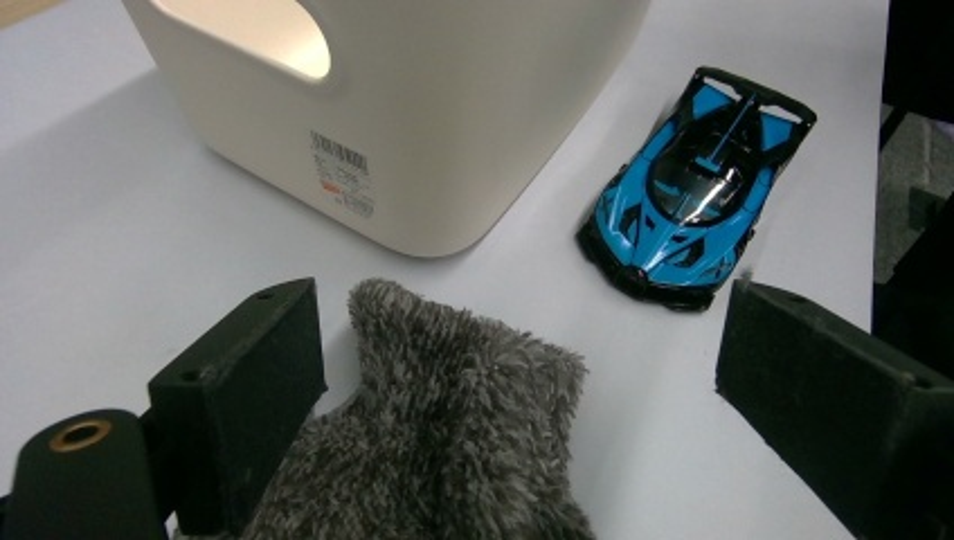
If this photo were printed across a two-page spread, which page would the blue toy car be on, right or left?
right

Viewed in portrait after a clockwise quarter-turn, does the blue toy car lie toward the bottom or top?
bottom

